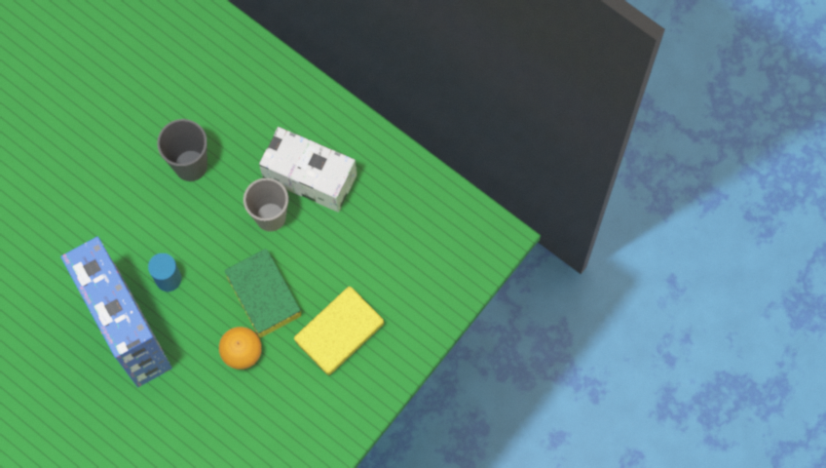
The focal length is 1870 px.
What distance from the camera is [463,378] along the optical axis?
359.3 centimetres

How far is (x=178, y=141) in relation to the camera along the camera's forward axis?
2832 mm

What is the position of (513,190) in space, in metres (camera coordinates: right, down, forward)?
(0.188, -0.081, 3.488)

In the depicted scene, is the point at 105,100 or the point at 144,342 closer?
the point at 144,342

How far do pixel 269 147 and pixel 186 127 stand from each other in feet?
0.42

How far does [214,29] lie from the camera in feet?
9.62

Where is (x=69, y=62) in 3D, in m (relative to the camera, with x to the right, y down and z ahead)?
(-0.536, -0.267, 2.918)

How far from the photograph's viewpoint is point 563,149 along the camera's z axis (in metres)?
3.10

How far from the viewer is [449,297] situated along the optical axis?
2.81 meters

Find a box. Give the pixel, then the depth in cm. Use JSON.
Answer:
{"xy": [116, 312], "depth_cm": 258.8}

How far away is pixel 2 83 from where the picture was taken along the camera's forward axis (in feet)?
9.54

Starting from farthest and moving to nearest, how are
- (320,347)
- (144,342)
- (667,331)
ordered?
1. (667,331)
2. (320,347)
3. (144,342)

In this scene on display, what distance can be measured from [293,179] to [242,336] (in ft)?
0.81

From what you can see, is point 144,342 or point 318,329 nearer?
point 144,342

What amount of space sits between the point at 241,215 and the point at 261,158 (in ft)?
0.32

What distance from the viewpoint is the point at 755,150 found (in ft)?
12.20

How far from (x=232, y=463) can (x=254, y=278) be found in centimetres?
27.5

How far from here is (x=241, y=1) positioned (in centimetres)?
369.0

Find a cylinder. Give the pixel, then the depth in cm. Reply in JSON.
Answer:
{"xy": [165, 272], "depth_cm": 274.7}
